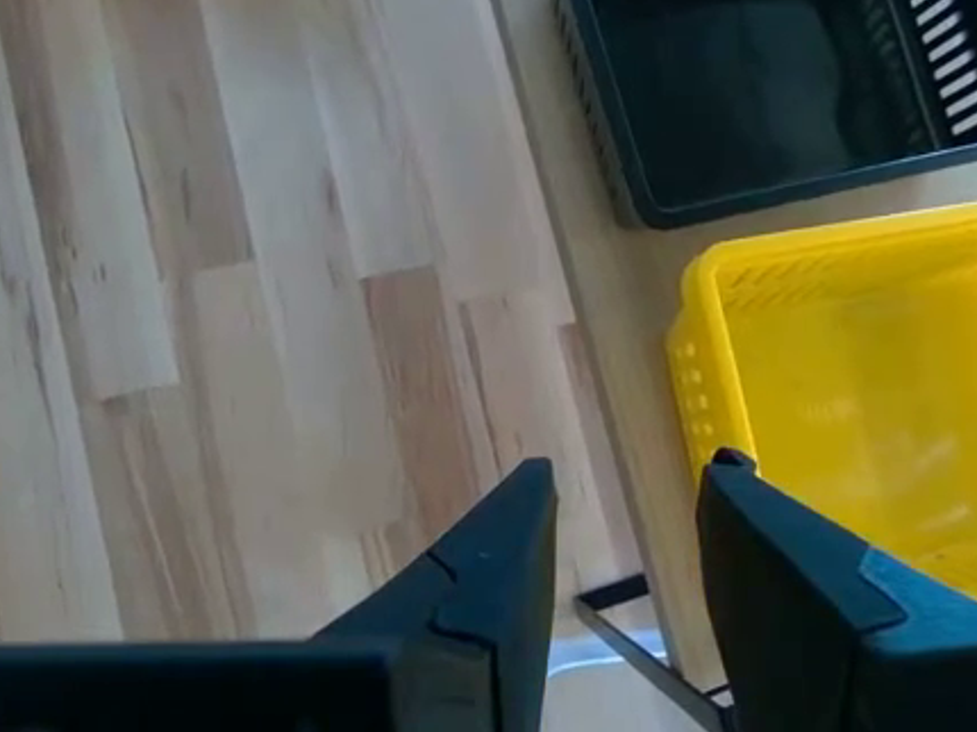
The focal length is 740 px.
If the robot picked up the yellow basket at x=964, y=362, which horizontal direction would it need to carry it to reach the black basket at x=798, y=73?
Left.
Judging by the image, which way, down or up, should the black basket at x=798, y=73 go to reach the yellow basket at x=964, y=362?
Down.
